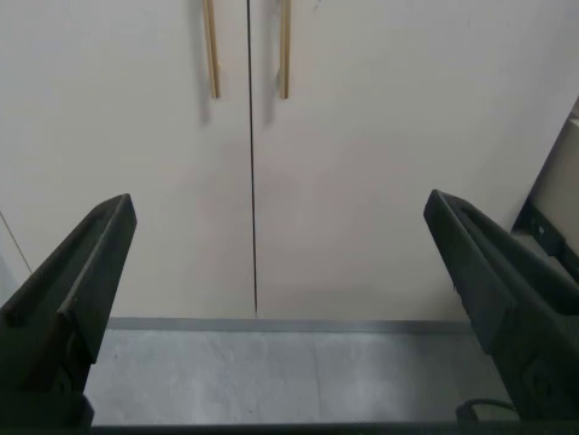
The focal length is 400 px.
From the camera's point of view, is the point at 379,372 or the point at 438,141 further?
the point at 379,372

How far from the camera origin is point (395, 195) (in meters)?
0.606

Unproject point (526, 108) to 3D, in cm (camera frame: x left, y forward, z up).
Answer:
(-30.1, 52.8, 13.9)

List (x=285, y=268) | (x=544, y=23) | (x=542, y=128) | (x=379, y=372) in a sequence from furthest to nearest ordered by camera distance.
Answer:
(x=379, y=372) > (x=285, y=268) > (x=542, y=128) > (x=544, y=23)

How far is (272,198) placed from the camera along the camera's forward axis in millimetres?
600

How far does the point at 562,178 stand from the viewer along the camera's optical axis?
1.880ft

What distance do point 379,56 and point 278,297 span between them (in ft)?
1.503

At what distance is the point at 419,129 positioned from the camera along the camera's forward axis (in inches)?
21.20

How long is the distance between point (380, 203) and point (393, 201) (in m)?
0.020

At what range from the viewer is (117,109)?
19.61 inches

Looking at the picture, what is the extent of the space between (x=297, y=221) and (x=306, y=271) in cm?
11.7

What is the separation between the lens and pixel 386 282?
2.393ft

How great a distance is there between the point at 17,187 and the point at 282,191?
1.339ft

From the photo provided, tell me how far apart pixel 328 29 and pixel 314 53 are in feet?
0.099

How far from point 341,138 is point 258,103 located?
0.403 feet

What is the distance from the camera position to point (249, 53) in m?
0.467

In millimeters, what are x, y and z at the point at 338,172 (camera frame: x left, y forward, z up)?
(-68, 575, 65)

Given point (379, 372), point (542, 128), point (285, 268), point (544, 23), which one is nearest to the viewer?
point (544, 23)

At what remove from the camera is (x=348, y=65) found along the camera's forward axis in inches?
18.90

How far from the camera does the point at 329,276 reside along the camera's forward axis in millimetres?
716

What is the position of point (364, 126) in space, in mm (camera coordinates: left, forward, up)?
(-98, 532, 120)

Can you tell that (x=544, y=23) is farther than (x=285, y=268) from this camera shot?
No

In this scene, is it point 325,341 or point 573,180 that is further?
point 325,341
